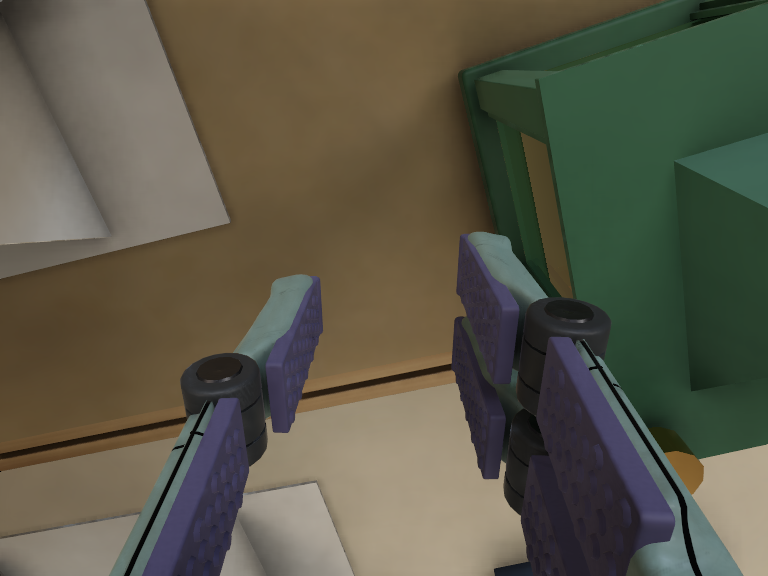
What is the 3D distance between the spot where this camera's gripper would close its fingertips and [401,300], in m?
0.226

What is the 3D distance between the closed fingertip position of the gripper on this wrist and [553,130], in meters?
0.073

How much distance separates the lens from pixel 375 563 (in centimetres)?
47.1

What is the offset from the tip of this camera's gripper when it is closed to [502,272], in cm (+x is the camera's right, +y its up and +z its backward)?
(2.5, 1.5, 2.2)

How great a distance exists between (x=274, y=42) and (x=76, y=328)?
25.5 centimetres

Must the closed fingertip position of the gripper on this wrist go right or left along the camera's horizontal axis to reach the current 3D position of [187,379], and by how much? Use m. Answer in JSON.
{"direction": "left", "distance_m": 0.038}

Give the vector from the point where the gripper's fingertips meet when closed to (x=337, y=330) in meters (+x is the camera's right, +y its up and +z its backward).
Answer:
(-0.036, -0.020, -0.236)

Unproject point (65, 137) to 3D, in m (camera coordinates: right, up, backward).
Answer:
(-0.201, 0.095, -0.308)

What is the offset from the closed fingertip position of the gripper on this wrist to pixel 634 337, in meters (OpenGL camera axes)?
(0.083, -0.005, -0.034)

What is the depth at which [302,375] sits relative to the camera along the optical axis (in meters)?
0.118

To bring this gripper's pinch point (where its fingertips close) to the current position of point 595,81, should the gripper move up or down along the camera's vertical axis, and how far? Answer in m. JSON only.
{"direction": "up", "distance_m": 0.068}

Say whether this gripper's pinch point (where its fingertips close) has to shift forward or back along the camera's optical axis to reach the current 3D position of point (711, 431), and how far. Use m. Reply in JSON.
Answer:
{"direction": "forward", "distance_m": 0.050}

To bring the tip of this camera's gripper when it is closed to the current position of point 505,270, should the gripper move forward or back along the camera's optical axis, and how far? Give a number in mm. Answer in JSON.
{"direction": "back", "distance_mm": 21}

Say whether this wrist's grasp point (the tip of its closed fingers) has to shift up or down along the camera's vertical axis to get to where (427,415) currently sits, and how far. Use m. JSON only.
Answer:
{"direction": "down", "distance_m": 0.092}

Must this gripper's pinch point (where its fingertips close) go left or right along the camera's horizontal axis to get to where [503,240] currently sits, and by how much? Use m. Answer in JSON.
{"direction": "right", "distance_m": 0.030}

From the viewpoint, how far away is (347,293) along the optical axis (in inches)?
13.92

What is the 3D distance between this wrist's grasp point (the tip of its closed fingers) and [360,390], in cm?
26.9

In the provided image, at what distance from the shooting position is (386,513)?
0.444 metres

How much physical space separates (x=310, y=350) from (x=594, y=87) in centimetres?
10.5

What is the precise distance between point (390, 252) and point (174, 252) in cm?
15.1
